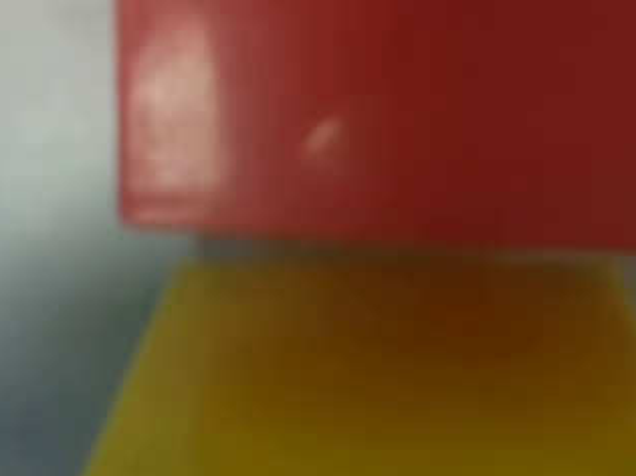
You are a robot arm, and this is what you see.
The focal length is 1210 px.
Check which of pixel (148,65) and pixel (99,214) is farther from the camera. pixel (99,214)
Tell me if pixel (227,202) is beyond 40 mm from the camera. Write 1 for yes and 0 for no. 1
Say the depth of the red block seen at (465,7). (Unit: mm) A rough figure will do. 74
